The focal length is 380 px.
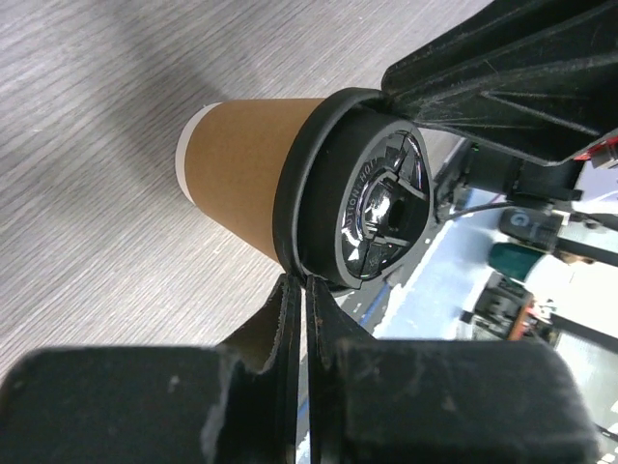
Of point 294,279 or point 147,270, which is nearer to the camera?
point 294,279

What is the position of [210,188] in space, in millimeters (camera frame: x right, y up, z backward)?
(-44, 20, -168)

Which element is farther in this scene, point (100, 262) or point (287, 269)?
point (100, 262)

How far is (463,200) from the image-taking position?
58.2 centimetres

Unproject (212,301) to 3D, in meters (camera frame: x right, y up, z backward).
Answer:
(-0.062, -0.043, -0.243)

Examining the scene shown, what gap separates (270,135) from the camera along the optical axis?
14.1 cm

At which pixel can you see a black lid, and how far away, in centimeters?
(377,208), 14.9 centimeters

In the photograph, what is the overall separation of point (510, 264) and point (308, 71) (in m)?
0.794

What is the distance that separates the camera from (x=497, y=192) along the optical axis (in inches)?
20.08

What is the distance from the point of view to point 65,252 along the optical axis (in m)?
0.164

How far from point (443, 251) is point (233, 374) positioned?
605mm

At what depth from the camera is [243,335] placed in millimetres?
85

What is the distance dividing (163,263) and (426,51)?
16.3 cm

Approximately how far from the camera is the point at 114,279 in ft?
0.609

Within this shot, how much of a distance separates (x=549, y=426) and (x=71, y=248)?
18.4cm

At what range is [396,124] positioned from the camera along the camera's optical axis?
0.138 m

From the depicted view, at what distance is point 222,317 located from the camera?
0.255 metres

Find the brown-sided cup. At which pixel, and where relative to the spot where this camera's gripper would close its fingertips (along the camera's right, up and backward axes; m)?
[241,164], offset (-0.023, 0.045, 0.001)
